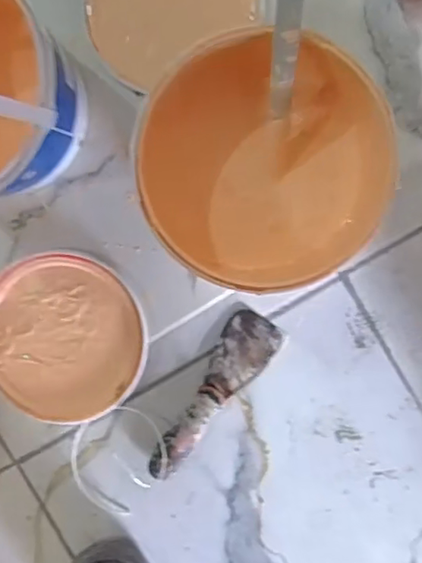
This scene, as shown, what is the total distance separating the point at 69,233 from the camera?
0.593m

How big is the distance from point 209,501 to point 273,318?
0.205 metres

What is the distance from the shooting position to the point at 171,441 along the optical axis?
1.992 ft

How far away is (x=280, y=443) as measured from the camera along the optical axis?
62.7cm

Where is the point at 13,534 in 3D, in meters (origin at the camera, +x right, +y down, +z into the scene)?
(-0.217, 0.275, 0.644)

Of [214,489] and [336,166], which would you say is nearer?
[336,166]

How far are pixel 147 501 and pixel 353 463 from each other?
0.218 m

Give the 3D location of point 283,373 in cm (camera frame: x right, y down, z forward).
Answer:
(7.4, 9.4, 62.0)

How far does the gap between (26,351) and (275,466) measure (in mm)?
287

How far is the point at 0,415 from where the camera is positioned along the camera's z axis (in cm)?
62.0

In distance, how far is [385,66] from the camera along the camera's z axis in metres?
0.584

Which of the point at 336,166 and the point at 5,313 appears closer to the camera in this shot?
the point at 336,166

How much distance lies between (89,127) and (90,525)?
42.0 cm

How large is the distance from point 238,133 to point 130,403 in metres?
0.316

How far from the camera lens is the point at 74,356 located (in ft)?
1.991

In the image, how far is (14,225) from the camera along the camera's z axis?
59.6cm

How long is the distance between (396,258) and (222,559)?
36.6cm

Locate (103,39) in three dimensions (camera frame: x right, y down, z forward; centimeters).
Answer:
(-10.9, -24.5, 56.6)

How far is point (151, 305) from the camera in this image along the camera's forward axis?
23.89 inches

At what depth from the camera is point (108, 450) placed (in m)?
0.629
